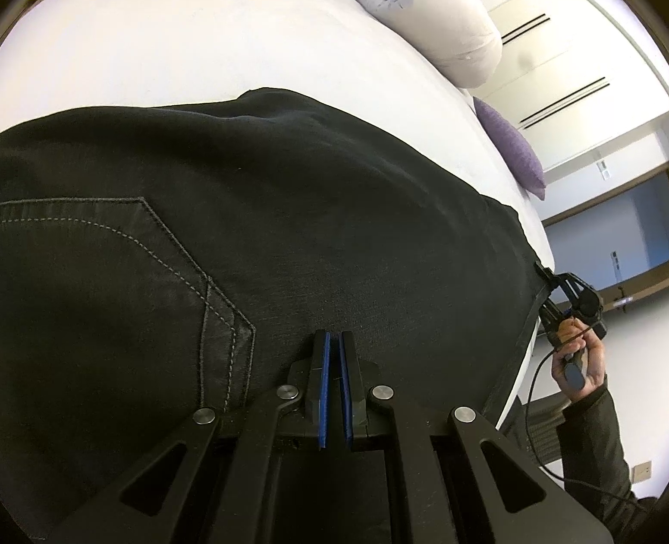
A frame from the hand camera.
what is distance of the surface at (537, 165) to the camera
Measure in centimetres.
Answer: Along the camera's viewing axis, the surface at (537, 165) is 68.9 centimetres out.
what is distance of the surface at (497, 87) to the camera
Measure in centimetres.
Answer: Along the camera's viewing axis, the surface at (497, 87) is 164.0 centimetres out.
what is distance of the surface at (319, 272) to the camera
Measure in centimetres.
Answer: Along the camera's viewing axis, the surface at (319, 272) is 12.0 centimetres out.
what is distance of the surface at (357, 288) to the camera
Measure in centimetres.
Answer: Along the camera's viewing axis, the surface at (357, 288) is 13.1 centimetres out.
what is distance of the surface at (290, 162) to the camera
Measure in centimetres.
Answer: Along the camera's viewing axis, the surface at (290, 162) is 11.9 centimetres out.
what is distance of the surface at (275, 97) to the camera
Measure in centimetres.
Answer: Along the camera's viewing axis, the surface at (275, 97) is 13.3 centimetres out.
